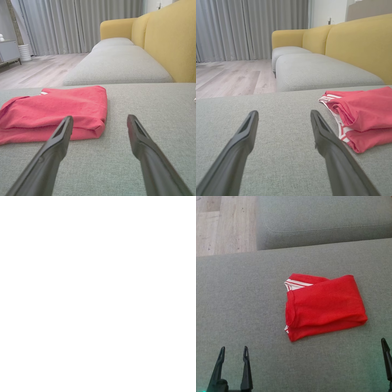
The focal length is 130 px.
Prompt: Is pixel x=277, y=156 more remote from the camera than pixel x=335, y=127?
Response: No

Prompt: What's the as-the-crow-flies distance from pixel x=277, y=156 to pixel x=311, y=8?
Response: 140.0 inches

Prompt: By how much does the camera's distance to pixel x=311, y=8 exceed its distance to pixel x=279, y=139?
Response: 110.5 inches

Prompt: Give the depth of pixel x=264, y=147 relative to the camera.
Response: 8.7 inches

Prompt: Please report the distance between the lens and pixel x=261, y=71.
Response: 89.2 inches

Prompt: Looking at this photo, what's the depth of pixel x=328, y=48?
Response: 60.7 inches

